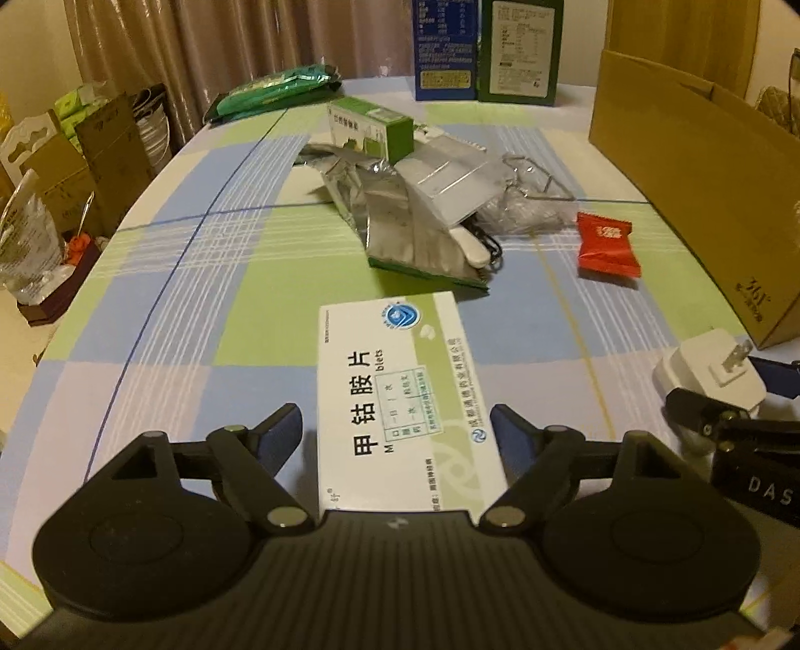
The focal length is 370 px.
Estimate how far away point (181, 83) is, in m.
1.107
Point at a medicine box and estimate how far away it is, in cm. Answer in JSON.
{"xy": [403, 400], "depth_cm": 14.8}
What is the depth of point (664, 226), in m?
0.280
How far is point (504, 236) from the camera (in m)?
0.272
